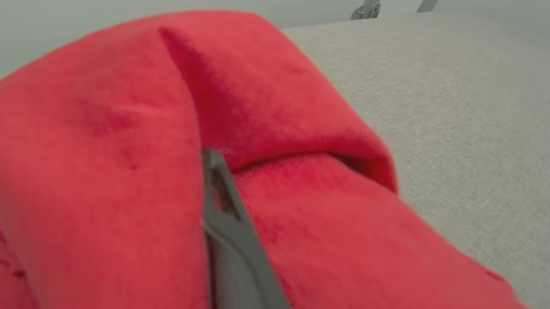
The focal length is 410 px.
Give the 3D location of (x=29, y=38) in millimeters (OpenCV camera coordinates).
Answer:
(-352, -168, 527)

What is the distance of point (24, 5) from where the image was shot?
19.31 inches

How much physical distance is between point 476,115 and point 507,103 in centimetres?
7.0

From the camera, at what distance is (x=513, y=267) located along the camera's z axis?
258mm

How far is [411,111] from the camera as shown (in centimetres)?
37.2

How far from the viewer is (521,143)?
380 millimetres

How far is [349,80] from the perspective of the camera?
39.0 cm

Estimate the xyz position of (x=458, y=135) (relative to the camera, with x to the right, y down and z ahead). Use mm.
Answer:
(142, -15, 357)

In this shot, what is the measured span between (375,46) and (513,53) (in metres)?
0.24

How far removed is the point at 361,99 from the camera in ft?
1.19

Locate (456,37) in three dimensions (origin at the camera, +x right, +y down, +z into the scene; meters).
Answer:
(0.240, -0.159, 0.600)

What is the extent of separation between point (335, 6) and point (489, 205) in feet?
2.67

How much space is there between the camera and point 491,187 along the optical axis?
1.026 ft

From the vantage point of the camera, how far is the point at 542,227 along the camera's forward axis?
296mm

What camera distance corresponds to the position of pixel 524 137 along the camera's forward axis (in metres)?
0.39
